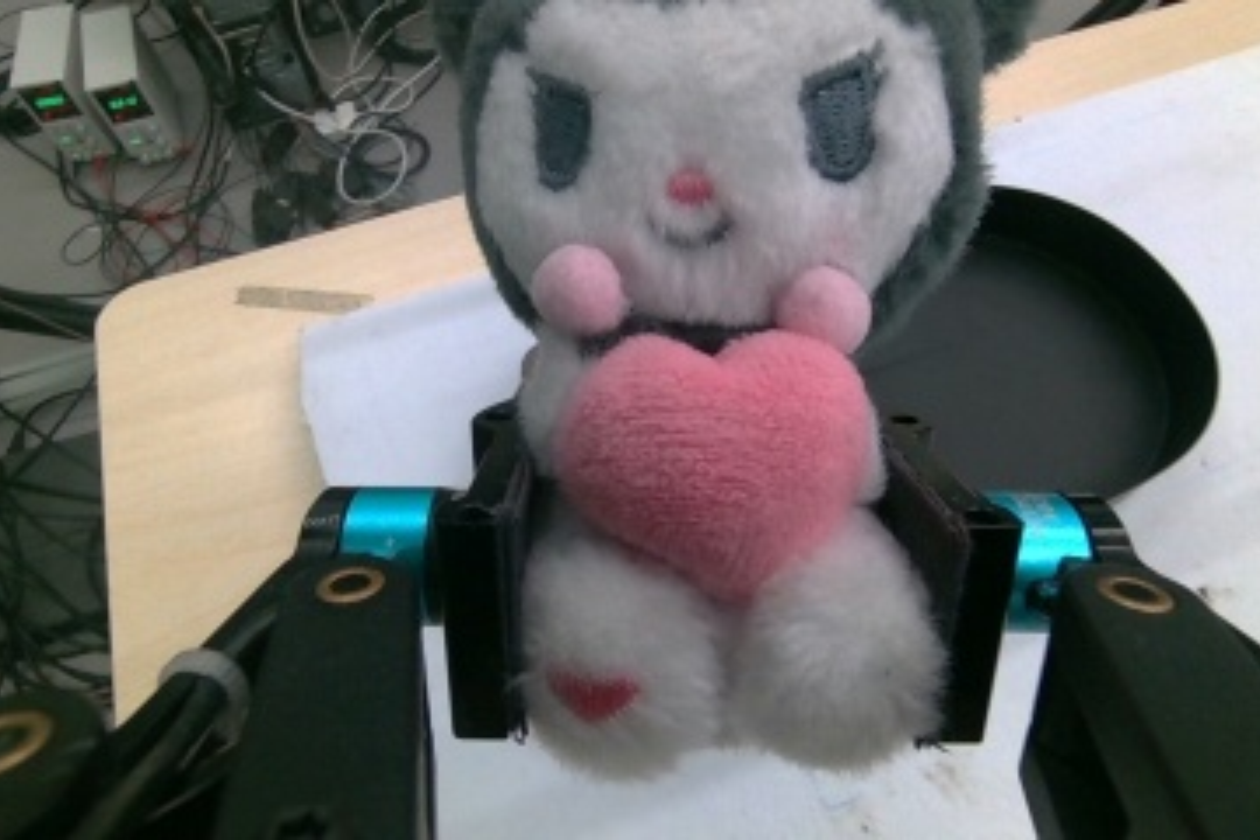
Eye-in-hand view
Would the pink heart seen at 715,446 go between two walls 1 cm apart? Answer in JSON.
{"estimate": false}
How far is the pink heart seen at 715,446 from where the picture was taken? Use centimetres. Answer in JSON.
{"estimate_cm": 5.6}
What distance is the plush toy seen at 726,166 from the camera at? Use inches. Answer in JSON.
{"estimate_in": 2.5}
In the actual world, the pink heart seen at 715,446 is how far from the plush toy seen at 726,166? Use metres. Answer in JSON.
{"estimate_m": 0.024}
